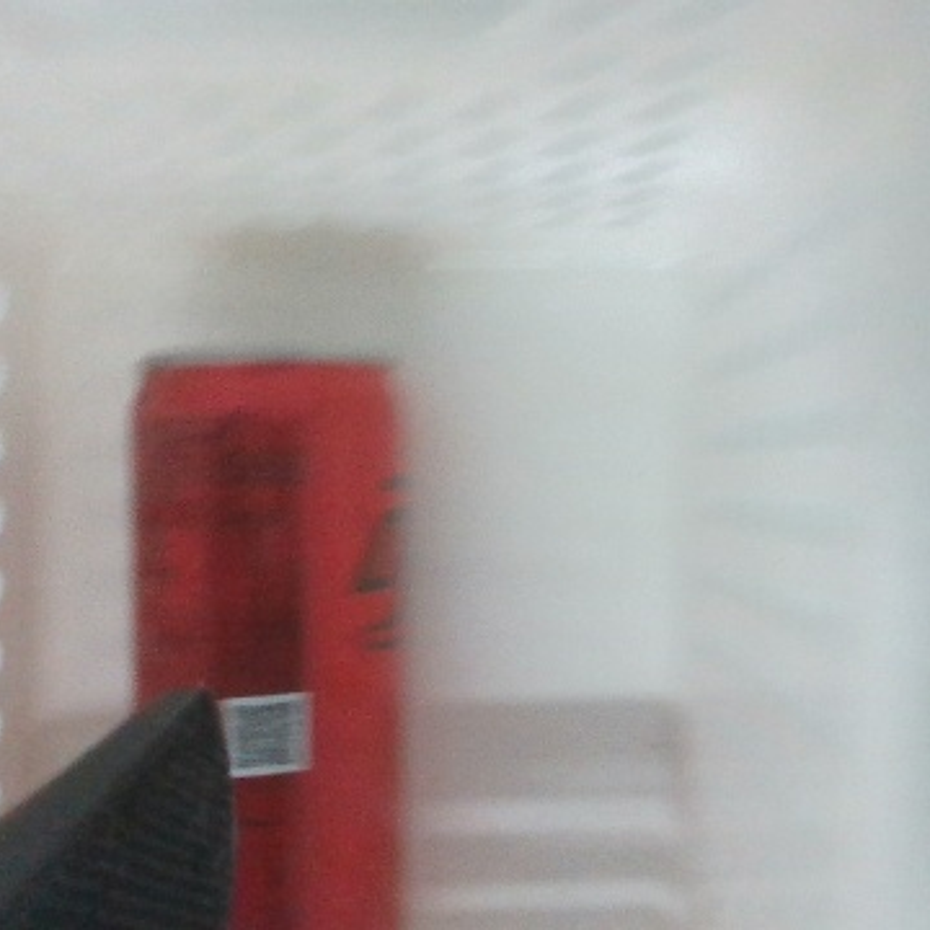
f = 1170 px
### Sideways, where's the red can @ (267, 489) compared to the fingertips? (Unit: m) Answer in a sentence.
Measured sideways from the fingers, the position of the red can @ (267, 489) is 0.058 metres to the left.

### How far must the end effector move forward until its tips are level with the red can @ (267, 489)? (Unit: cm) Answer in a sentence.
To be level with the red can @ (267, 489), the gripper must still advance 10.1 centimetres.

